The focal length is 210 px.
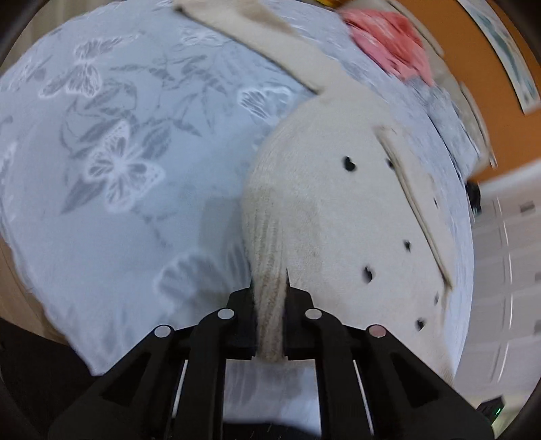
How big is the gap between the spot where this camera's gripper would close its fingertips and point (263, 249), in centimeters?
2.4

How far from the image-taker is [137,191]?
0.12 metres

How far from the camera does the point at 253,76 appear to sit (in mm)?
207

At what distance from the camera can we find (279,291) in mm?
100

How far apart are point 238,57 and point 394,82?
0.86 meters

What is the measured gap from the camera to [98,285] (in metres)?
0.10

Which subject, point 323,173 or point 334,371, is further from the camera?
point 323,173

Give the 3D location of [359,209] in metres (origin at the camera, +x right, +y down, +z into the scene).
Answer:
(0.100, -0.012, 0.217)

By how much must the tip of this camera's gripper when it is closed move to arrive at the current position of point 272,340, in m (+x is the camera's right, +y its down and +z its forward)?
(0.002, 0.021, -0.045)

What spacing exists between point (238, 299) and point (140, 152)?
12.7 centimetres

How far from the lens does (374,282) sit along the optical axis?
0.20m

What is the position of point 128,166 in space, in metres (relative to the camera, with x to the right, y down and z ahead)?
(-0.104, -0.039, 0.124)

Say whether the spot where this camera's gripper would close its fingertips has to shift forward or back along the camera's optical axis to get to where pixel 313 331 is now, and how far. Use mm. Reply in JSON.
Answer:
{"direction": "back", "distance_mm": 60}

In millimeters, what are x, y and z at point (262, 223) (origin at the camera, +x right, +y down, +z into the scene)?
(-4, 2, 125)

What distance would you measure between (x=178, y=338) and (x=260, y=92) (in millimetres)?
236

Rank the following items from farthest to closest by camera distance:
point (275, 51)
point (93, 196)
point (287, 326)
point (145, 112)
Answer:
point (275, 51)
point (145, 112)
point (93, 196)
point (287, 326)

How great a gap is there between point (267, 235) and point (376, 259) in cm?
15.6

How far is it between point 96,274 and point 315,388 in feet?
0.69

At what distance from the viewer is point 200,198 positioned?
146 millimetres

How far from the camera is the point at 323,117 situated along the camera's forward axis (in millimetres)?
234

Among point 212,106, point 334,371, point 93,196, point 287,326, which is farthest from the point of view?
point 212,106

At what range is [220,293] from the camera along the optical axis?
137 millimetres

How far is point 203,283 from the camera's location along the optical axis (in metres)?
0.13

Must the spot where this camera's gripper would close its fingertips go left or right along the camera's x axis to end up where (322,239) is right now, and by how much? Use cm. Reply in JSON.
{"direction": "right", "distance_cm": 4.7}

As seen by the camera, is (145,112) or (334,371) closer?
(334,371)

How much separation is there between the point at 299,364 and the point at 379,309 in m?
0.11

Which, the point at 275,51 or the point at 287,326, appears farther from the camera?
the point at 275,51
